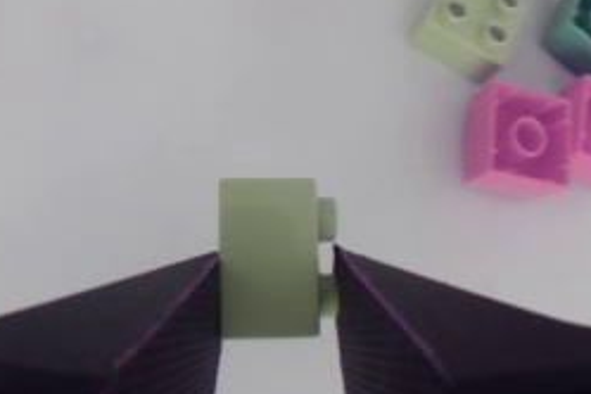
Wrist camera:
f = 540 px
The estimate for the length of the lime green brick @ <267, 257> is 30mm.
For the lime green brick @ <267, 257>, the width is 18mm.
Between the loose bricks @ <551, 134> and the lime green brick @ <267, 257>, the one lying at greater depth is the loose bricks.
